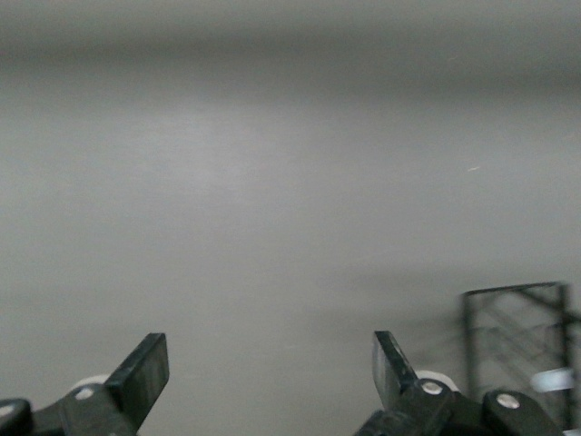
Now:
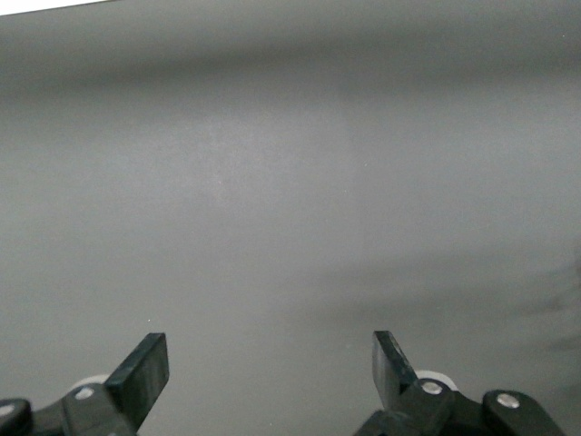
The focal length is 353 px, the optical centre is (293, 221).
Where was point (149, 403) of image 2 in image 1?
on the gripper
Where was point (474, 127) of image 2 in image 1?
[345, 149]
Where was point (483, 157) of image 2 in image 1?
[353, 183]
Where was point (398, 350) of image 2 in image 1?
on the gripper
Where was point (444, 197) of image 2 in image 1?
[306, 224]
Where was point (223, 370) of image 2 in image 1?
[58, 384]
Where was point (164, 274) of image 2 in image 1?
[4, 275]
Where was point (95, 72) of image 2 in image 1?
out of view
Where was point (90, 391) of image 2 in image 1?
on the gripper
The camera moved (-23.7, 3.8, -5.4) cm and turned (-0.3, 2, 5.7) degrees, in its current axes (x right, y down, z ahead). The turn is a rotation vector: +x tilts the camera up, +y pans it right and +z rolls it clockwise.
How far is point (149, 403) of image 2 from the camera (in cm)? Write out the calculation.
Same point in image 1: it moves with the camera, so can't triangulate
Depth by eye: about 13.4 cm
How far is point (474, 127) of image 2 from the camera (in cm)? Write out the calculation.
Same point in image 1: (345, 149)
Lens distortion: small
With the camera's turn undone = (345, 149) rotated by (0.3, -2, -5.7) degrees = (325, 143)
Shift in x = 325 - 474 = -149 px
Pixels from centre = 325 - 293 = 32 px
Depth = (focal length * move right - pixels from centre * move ahead) / shift = (353 * (-23.7) - 32 * (-5.4)) / (-149) = (-8366.1 - (-172.8)) / (-149) = -8193.3 / (-149) = 55.0 cm
